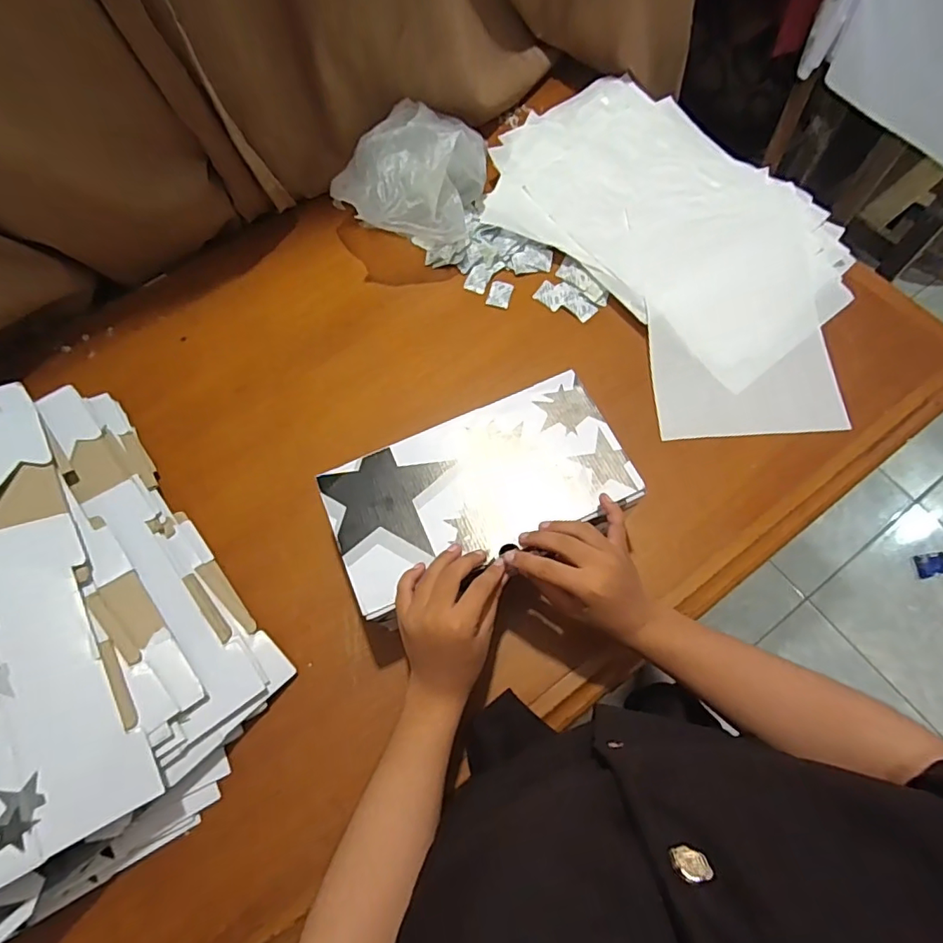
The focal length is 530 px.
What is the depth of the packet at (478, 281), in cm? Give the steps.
Endpoints: (485, 263), (471, 292)
Physical size ≈ 4.3 cm
Size in pixels = √((485 - 471)² + (292 - 263)²) = 32 px
Depth = focal length · physical size / size in pixels = 530 · 4.3 / 32 = 71.2 cm
